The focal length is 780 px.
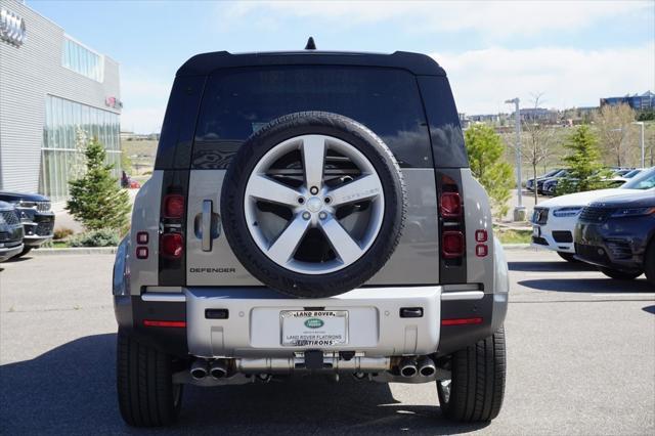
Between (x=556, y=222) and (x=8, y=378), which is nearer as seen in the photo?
(x=8, y=378)

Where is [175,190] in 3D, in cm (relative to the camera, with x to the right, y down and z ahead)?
(-77, -14, 399)

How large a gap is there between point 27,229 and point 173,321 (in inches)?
464

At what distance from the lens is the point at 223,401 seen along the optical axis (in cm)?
523

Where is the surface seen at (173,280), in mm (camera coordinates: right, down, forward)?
(-787, 322, 4008)

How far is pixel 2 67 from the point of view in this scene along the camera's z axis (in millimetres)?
31406

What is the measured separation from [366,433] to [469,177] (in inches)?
62.4

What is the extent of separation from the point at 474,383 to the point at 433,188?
118cm

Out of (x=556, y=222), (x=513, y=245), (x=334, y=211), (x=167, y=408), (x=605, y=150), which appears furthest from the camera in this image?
(x=605, y=150)

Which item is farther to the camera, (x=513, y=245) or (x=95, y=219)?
(x=95, y=219)

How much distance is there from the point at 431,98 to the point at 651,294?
6.63m

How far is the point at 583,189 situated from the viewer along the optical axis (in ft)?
78.6

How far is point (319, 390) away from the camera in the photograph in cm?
550

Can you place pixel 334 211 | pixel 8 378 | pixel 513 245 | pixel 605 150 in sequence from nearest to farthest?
pixel 334 211 → pixel 8 378 → pixel 513 245 → pixel 605 150

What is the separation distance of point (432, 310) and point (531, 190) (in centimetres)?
4799

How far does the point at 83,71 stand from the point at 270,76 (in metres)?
43.3

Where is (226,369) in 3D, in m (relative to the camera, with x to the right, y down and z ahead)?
(-0.53, 0.80, 4.13)

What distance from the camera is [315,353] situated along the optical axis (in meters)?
3.91

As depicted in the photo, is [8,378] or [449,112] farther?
[8,378]

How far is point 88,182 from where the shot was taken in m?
21.7

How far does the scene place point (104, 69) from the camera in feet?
164

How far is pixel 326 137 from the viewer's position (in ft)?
12.2

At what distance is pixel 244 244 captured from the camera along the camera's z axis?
3693 millimetres
